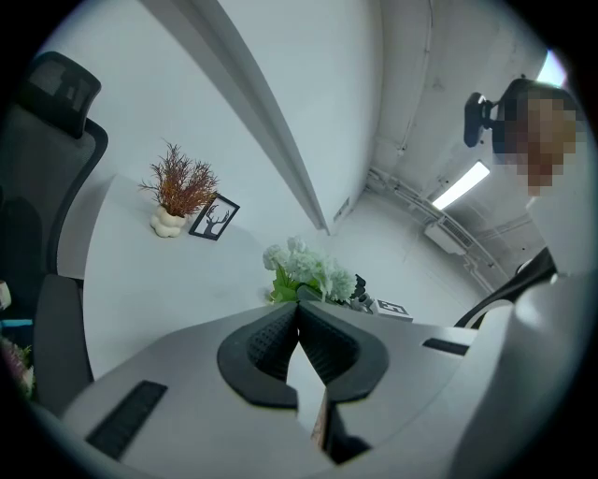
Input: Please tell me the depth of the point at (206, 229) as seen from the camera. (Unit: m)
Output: Roughly 0.540 meters.
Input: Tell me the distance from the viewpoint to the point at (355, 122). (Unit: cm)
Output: Close to 118.1 centimeters.
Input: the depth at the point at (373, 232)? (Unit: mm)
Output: Somewhere near 3148 millimeters.
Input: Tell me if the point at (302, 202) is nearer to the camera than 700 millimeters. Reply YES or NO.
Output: NO.
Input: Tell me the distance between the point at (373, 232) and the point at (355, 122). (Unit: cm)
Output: My estimate is 257.0 centimeters.
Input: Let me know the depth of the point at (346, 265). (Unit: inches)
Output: That's 123.2 inches.
